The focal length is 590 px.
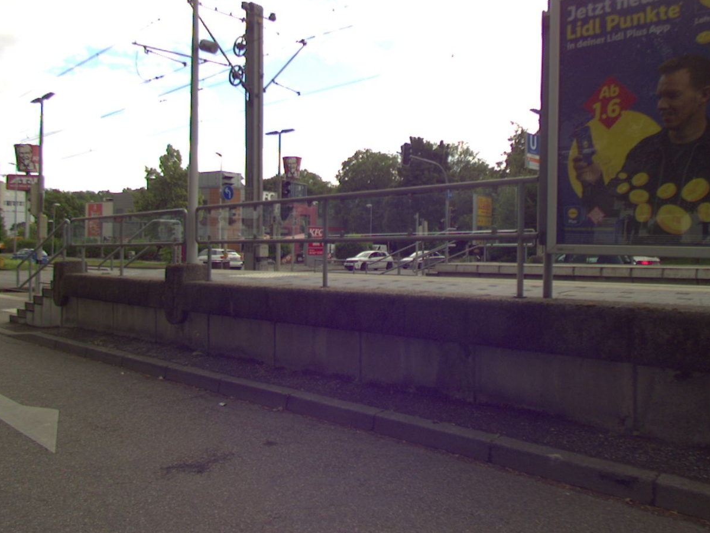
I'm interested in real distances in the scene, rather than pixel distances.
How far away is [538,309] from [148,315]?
17.8 feet

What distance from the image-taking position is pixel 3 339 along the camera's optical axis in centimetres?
950

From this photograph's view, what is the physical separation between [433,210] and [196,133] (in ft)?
186

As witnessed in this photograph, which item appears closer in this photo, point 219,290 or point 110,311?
point 219,290

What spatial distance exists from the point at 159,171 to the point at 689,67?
157ft

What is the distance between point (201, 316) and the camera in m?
7.06

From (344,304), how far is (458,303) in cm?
114

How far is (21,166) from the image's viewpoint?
78918mm

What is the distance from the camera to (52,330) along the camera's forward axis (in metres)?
9.36

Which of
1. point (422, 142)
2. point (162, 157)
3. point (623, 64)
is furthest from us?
point (422, 142)

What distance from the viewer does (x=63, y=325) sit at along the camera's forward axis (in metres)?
9.73

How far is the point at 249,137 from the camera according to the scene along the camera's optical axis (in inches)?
598

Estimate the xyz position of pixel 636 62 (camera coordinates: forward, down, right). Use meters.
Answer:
(3.85, -1.32, 1.87)

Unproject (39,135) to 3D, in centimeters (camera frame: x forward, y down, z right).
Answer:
(1535, -335, -827)

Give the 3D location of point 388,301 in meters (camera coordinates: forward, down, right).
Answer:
(4.98, 0.28, 0.28)

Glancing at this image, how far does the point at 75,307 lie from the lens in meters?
9.31

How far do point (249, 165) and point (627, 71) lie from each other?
1229cm

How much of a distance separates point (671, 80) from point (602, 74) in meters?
0.45

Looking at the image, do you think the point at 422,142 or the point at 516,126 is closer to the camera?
the point at 516,126

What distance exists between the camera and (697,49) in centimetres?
360

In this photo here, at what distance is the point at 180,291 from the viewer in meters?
7.15

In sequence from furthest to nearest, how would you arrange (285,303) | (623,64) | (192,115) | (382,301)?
(192,115), (285,303), (382,301), (623,64)

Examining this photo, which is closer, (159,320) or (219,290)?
(219,290)
